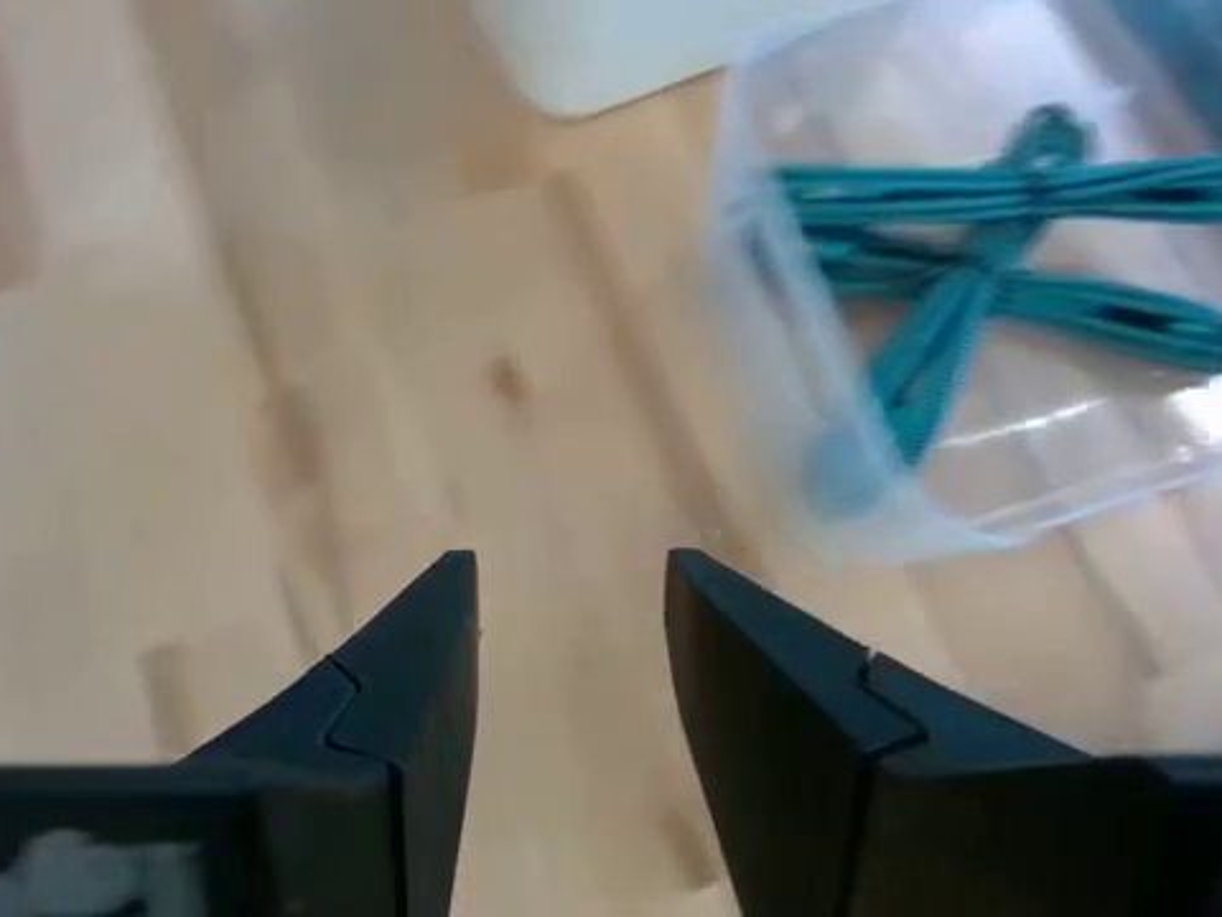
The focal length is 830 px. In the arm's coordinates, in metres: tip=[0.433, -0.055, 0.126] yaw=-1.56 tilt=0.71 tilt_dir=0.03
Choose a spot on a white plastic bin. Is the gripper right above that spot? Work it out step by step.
White plastic bin: at (1085, 429)
Going straight down, the gripper lands at: (558, 680)
Offset right in the picture: about 0.170 m
Offset up in the picture: about 0.077 m
Picture right, in the arm's axes = (cos(yaw), sin(yaw)) = (cos(-1.56), sin(-1.56)) = (0.011, -1.000)
Picture up, in the arm's axes = (-sin(yaw), cos(yaw)) = (1.000, 0.011)
Move = offset right * picture right + offset up * picture up = 0.170 * (0.011, -1.000) + 0.077 * (1.000, 0.011) = (0.079, -0.169) m
Target = tip + move = (0.433, -0.055) + (0.079, -0.169) = (0.512, -0.224) m
Distance to move = sqrt(0.079^2 + (-0.169)^2) = 0.187 m
Lined up (within 0.02 m)? 0.187 >= 0.02, so no
